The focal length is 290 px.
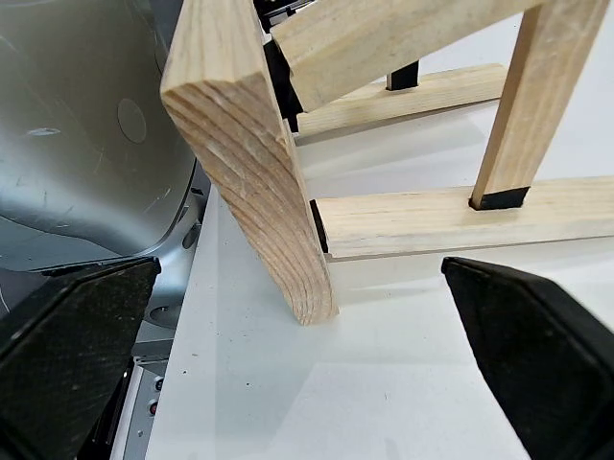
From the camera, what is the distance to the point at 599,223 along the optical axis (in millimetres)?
161

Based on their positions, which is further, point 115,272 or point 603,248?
point 603,248

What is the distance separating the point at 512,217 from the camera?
164 mm

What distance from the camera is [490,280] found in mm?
75

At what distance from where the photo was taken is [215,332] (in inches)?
6.84

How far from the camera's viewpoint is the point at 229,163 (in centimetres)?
8.4

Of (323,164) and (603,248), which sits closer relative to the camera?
(603,248)

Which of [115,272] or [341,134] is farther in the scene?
[341,134]

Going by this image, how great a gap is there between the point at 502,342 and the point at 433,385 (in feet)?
0.273

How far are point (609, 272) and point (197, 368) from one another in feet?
0.772

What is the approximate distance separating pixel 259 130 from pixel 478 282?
71 millimetres

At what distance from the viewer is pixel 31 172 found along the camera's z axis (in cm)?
11.5

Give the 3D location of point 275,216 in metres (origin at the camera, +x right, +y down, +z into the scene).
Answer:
(-0.010, -0.012, 0.103)

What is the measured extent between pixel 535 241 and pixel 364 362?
0.122m

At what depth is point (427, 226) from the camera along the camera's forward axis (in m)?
0.166

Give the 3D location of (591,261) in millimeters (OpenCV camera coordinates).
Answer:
(165, 7, 166)

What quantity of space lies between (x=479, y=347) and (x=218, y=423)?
0.126 metres

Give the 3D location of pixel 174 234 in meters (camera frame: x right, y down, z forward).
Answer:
(-0.097, -0.011, 0.220)

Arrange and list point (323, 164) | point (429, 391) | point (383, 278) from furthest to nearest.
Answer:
point (323, 164)
point (383, 278)
point (429, 391)

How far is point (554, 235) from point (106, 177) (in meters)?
0.245

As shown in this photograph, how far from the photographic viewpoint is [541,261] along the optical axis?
169 mm

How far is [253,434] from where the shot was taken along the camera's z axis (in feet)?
0.459

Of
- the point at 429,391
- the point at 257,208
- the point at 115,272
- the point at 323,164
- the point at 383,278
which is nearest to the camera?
the point at 115,272
